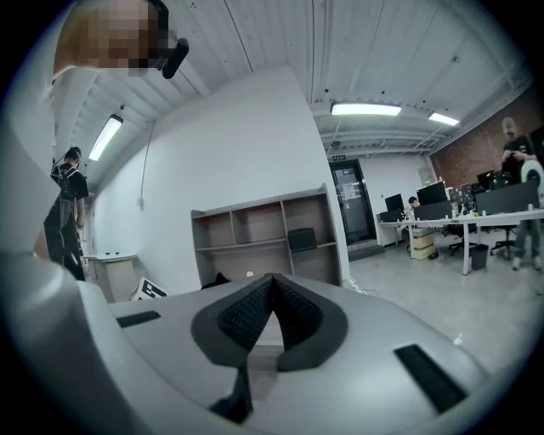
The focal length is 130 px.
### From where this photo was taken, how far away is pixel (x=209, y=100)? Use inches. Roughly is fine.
38 inches

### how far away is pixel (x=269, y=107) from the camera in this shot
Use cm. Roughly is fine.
86 centimeters

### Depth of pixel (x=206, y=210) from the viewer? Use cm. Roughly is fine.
83 centimeters

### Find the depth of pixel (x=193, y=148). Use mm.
904 millimeters

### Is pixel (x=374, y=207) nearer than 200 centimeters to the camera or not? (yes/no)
No

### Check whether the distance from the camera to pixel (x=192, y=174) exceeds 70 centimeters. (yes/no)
Yes

